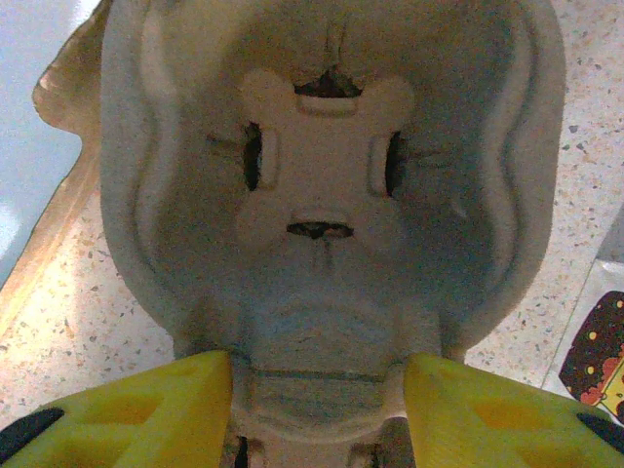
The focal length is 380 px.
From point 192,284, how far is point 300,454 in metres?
0.08

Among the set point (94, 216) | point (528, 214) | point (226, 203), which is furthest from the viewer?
point (94, 216)

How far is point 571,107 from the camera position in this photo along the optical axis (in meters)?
0.17

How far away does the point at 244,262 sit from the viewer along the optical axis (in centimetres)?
10.9

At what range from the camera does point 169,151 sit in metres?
0.09

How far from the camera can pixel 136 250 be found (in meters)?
0.09

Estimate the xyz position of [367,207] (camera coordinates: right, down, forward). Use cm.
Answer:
(1.8, -0.9, 12.6)

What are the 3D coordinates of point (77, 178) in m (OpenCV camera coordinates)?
(-0.094, -0.022, 0.151)

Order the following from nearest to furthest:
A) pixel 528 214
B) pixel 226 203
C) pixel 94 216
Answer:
pixel 528 214 < pixel 226 203 < pixel 94 216

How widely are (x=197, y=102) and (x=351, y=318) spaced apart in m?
0.07

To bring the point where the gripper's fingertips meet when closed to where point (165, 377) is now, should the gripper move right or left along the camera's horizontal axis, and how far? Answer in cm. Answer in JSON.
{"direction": "left", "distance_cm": 3.1}

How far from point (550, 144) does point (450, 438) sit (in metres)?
0.07

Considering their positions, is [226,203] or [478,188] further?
[226,203]

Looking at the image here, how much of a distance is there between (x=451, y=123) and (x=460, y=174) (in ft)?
0.05

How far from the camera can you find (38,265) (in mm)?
161

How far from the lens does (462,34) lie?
0.317 feet

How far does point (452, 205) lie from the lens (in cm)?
10.2

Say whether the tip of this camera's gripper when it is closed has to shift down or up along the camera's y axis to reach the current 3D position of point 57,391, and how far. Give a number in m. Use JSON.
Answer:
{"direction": "down", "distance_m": 0.040}

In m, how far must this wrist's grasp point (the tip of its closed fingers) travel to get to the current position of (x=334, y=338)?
0.01

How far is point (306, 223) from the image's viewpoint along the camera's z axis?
126mm

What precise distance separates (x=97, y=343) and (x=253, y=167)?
120 mm

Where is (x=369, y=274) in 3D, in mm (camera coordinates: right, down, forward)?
(16, 11, 104)

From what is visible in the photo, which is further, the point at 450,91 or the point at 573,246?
the point at 573,246

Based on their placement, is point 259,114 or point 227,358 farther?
point 259,114

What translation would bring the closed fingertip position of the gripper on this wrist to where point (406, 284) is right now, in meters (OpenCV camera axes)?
(0.024, -0.021, 0.008)

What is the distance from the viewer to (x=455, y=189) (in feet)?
0.33

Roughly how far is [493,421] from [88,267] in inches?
6.75
